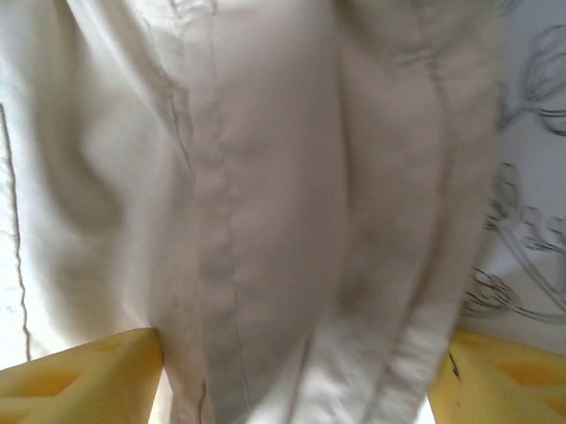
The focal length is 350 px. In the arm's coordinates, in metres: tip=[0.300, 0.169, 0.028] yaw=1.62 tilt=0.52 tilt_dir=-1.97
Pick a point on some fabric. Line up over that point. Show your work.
Fabric: pixel (250, 178)
Where the gripper would land: (290, 343)
Offset right in the image ≈ -0.008 m
Offset up in the image ≈ 0.045 m
Image right, in the arm's axes = (cos(yaw), sin(yaw)) = (cos(1.62), sin(1.62)) = (-0.049, 0.999)
Image up, in the arm's axes = (-sin(yaw), cos(yaw)) = (-0.999, -0.049)
Move = offset right × image right + offset up × image up = -0.008 × (-0.049, 0.999) + 0.045 × (-0.999, -0.049) = (-0.045, -0.010) m
Target = tip + move = (0.300, 0.169) + (-0.045, -0.010) = (0.255, 0.159) m
Distance to move = √((-0.045)² + (-0.010)²) = 0.046 m
Lined up to begin with (within 0.02 m)? 0.046 ≥ 0.02, so no
